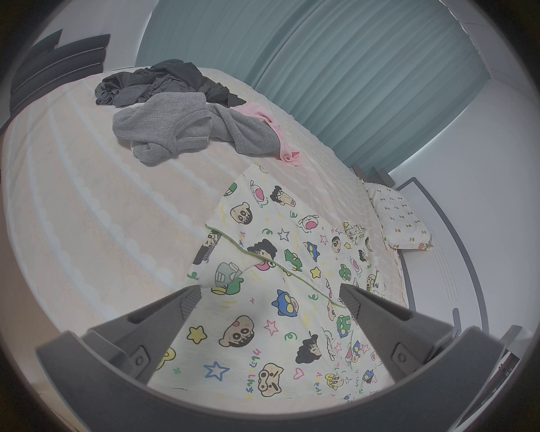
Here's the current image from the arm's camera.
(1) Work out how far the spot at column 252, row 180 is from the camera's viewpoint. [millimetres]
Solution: 312 millimetres
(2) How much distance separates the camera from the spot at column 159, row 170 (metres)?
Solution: 0.210 metres
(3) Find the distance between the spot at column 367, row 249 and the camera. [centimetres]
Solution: 44.6 centimetres
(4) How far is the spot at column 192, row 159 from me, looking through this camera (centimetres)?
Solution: 26.6 centimetres
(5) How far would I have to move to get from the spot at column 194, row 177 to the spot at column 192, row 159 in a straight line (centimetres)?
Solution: 5.3 centimetres
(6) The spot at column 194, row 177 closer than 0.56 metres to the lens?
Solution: Yes
